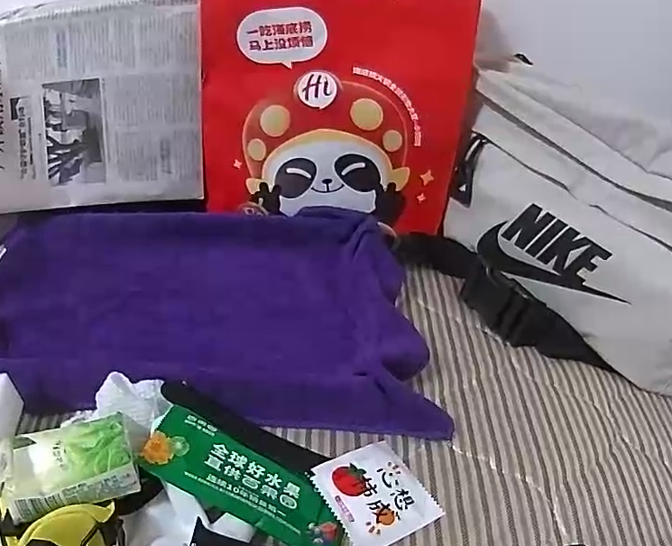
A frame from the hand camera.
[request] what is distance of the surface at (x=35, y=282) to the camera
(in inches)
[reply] Looks like 17.9 inches.
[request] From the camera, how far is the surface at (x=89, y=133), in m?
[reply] It's 0.479 metres away.
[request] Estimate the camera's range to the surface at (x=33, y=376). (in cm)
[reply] About 33.6 centimetres.
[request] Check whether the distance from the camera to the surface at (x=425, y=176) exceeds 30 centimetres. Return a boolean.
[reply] True
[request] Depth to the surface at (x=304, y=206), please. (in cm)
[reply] It's 51.3 centimetres away.
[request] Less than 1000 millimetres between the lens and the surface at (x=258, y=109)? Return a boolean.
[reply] True
